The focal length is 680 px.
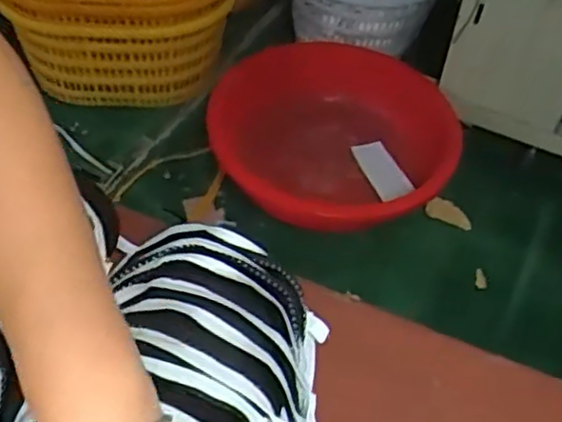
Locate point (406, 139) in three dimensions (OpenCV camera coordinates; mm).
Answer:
(294, -167, 1604)

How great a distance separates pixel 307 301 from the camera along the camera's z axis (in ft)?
2.000

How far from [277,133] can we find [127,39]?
0.406 meters

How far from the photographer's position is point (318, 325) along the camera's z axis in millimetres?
574

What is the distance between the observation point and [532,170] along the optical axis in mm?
1489

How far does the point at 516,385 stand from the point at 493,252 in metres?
0.882

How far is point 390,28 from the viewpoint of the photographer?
61.79 inches

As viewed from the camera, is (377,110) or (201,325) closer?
(201,325)

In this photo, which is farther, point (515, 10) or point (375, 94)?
point (375, 94)

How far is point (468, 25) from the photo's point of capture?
1.381 metres

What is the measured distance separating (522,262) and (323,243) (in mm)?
422

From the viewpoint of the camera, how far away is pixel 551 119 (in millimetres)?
1423

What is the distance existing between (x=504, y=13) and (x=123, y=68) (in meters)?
0.858

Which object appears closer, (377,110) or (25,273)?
(25,273)

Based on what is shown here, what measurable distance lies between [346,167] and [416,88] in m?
0.242

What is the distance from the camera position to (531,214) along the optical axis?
57.52 inches

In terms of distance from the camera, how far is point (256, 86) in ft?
5.300

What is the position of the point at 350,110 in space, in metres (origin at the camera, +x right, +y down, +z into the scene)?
(0.165, -0.238, 1.629)

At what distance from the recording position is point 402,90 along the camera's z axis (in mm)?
1584

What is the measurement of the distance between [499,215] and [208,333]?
1.130 metres

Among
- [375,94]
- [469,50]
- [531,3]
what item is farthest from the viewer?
[375,94]

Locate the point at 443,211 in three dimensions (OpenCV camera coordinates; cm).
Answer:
(35.1, 0.0, 148.4)

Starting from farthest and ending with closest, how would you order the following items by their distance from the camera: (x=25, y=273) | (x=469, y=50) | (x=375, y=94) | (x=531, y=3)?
(x=375, y=94)
(x=469, y=50)
(x=531, y=3)
(x=25, y=273)
